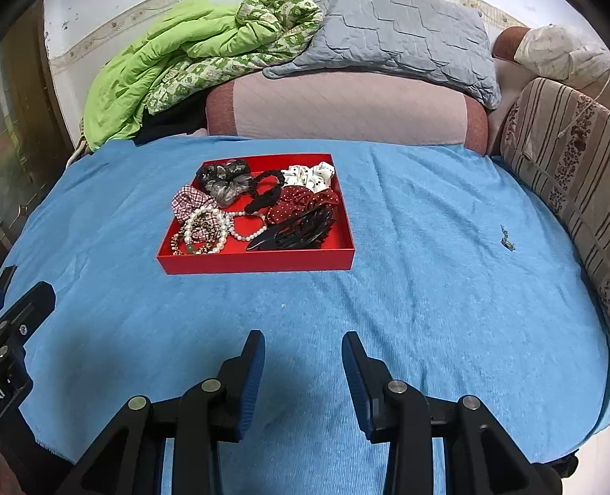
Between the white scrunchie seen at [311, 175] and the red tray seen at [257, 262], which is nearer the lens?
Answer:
red tray
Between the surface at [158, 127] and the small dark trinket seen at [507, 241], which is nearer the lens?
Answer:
small dark trinket seen at [507, 241]
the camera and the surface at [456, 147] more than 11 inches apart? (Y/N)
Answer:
Y.
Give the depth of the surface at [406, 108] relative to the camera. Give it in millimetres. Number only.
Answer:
542
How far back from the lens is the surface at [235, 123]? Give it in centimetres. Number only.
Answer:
59
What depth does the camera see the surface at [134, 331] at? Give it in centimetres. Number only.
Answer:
23
